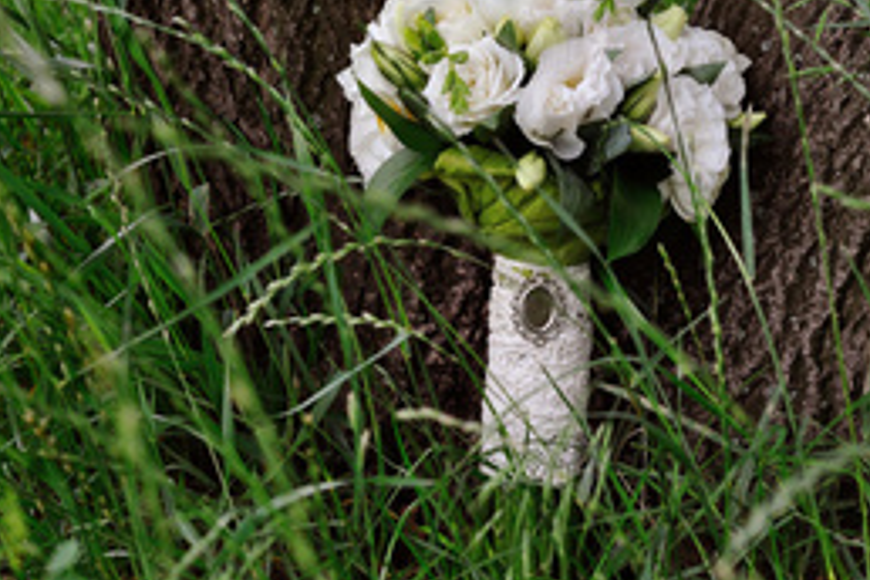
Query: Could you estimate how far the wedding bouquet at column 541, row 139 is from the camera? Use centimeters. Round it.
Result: Its depth is about 116 centimeters.
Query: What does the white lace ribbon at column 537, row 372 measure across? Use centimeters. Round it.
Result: Something like 6 centimeters.
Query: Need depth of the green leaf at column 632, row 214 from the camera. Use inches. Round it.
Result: I'd say 46 inches.
